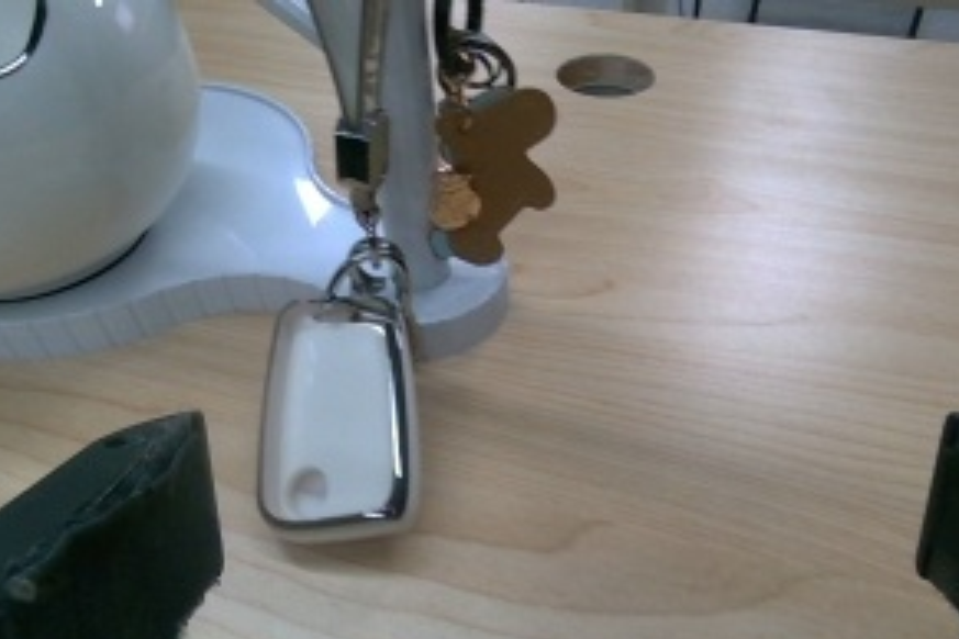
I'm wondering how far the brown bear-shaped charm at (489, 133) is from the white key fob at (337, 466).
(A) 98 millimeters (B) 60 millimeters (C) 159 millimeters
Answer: (A)
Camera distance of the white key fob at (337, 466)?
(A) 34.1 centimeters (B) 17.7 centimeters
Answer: (B)
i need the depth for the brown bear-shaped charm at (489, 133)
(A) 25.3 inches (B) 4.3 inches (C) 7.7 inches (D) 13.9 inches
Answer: (C)
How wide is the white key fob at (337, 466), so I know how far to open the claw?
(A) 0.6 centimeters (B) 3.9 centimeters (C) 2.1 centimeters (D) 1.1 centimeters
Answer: (B)
